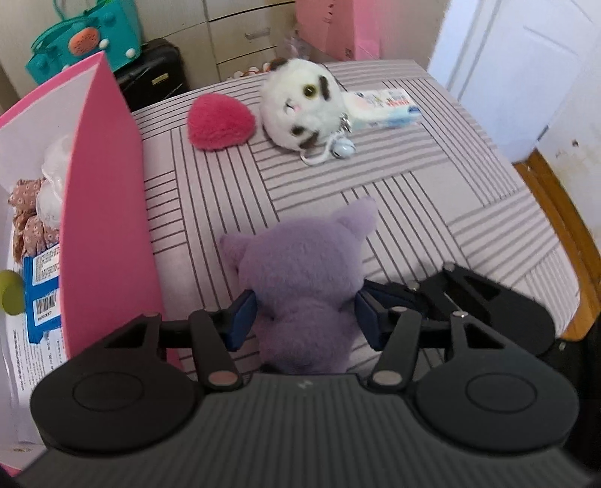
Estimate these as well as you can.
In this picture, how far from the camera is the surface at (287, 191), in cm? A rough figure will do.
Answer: Somewhere near 22 cm.
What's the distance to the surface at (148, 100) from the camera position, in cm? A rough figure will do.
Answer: The surface at (148, 100) sits about 64 cm away.
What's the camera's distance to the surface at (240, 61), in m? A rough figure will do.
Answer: I'd estimate 0.92 m.
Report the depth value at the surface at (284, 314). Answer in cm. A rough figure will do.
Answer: 14 cm, roughly.
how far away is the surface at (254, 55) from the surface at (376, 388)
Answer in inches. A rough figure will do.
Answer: I'd say 46 in.
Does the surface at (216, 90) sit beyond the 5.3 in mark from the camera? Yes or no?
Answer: yes
